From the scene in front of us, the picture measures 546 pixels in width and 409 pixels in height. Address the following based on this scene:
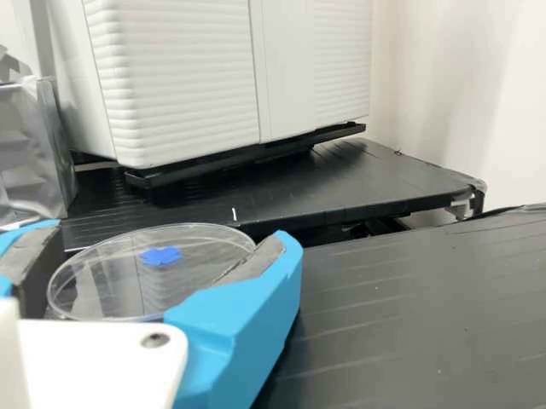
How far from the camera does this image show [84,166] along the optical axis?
471 millimetres

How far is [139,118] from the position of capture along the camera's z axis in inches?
11.51

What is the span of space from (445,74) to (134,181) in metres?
0.33

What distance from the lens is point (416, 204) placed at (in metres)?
0.30

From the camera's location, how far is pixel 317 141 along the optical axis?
1.484 feet

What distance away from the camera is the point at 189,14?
0.30m

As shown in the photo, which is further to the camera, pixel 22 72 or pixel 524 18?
pixel 22 72

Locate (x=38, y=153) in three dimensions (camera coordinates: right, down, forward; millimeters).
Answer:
(-193, -41, 306)

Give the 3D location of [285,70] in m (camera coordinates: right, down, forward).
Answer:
(0.009, -0.137, 0.380)

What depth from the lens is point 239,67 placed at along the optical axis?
1.117 ft

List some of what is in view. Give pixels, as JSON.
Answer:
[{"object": "clear lid", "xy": [119, 285]}]

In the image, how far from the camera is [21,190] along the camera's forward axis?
311 millimetres

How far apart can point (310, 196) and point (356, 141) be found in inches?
8.73

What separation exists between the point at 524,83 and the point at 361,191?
0.17 m

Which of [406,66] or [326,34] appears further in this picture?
[406,66]

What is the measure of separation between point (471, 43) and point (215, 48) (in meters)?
0.25

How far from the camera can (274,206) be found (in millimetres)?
309

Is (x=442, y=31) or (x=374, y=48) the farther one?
(x=374, y=48)
